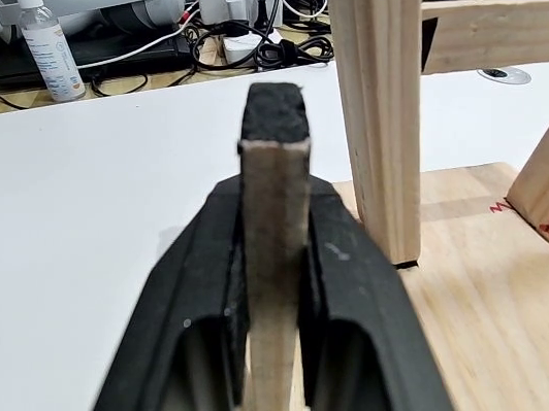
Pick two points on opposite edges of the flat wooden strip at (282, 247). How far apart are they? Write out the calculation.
True span ≈ 1.2 cm
Edges: (244, 247), (304, 247)
Apparent span = 304 - 244 = 60 px
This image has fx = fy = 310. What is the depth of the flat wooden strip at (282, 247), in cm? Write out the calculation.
Depth = focal length · true span / apparent span = 310 · 1.2 / 60 = 6.2 cm
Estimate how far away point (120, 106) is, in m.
0.349
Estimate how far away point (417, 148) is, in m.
0.119
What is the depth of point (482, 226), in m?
0.177
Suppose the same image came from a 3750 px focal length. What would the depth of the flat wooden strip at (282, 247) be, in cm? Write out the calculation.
Depth = focal length · true span / apparent span = 3750 · 1.2 / 60 = 75.0 cm
